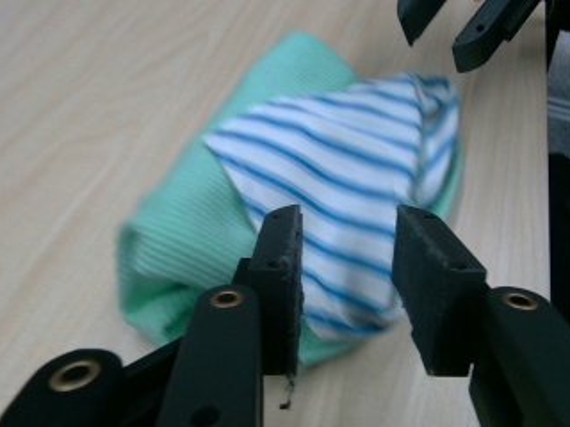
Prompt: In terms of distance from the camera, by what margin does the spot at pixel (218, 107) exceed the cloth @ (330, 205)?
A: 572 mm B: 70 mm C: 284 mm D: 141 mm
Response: B

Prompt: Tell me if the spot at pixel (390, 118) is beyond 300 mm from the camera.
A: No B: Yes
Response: A

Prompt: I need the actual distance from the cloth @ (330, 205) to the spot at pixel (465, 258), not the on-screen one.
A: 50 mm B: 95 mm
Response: B

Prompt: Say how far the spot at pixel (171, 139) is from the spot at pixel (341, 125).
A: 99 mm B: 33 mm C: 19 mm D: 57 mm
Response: A

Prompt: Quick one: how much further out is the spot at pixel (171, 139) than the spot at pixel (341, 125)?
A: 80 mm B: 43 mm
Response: B

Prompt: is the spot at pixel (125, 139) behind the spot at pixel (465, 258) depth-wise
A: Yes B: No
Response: A

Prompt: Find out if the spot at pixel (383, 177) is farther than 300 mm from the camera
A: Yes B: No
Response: B

